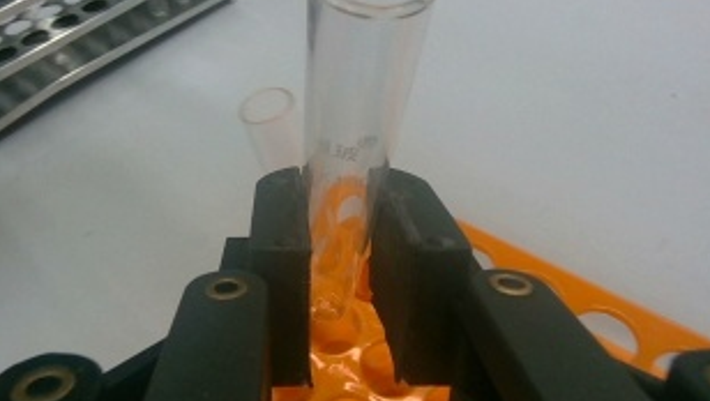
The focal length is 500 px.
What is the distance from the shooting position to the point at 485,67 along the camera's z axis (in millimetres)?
327

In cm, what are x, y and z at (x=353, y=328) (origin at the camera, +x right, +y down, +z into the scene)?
(-0.1, 4.1, 16.0)

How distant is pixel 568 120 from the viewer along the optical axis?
0.954 ft

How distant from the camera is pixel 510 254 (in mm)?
176

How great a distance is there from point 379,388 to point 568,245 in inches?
5.11

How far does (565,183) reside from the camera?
0.261 meters

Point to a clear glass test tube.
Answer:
(356, 111)

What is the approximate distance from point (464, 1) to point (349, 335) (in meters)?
0.305

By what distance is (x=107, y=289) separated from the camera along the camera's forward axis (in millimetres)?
231

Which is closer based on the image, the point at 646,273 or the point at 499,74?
the point at 646,273

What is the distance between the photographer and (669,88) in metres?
0.304

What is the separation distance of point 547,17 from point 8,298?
37.3 centimetres

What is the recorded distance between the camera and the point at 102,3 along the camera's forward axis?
1.103 feet

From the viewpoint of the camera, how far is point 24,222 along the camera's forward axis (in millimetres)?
262

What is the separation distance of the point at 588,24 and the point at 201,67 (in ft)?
0.863

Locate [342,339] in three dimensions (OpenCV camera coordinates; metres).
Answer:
(-0.004, 0.044, 0.158)

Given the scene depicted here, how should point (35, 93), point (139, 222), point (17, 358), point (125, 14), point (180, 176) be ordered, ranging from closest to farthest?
point (17, 358)
point (139, 222)
point (180, 176)
point (35, 93)
point (125, 14)
